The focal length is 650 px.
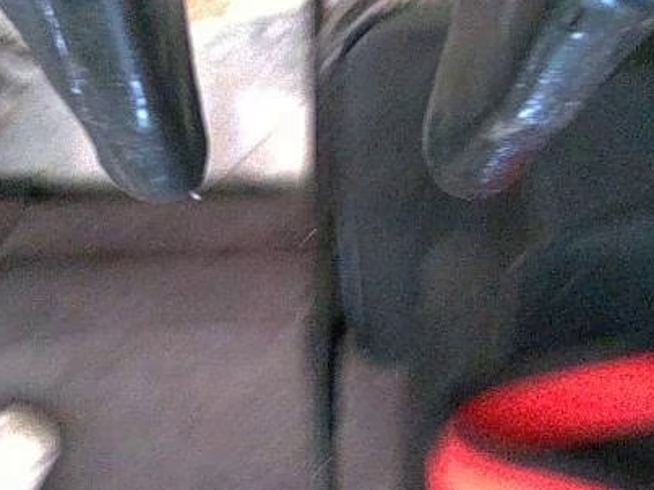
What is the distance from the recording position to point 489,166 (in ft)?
0.292

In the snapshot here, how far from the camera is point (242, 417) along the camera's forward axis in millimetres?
610

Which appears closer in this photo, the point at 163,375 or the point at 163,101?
the point at 163,101

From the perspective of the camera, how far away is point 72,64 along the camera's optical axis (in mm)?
62

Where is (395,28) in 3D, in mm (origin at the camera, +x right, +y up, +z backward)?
(34, 109, -323)

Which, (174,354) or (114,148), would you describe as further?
(174,354)

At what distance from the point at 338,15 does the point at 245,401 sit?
380 millimetres

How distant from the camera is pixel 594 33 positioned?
0.064 metres

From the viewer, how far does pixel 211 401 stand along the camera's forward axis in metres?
0.607

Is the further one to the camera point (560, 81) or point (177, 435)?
point (177, 435)

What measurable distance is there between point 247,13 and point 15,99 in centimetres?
33.9

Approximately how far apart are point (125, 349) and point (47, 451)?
0.385ft

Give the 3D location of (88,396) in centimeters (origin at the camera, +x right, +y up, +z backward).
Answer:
(-22.9, -14.5, -61.5)

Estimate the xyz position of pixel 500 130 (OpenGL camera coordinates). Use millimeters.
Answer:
(21, 14, -79)

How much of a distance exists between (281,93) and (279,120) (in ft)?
0.139

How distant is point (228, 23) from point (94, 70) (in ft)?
2.493

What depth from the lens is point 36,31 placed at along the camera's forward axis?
60 millimetres

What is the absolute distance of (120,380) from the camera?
611 millimetres

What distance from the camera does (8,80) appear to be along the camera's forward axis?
0.821m

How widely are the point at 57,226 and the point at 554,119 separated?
0.831 meters

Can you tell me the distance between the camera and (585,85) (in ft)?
0.225

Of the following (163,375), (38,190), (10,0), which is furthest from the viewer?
(38,190)

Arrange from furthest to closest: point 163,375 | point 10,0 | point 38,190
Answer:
1. point 38,190
2. point 163,375
3. point 10,0
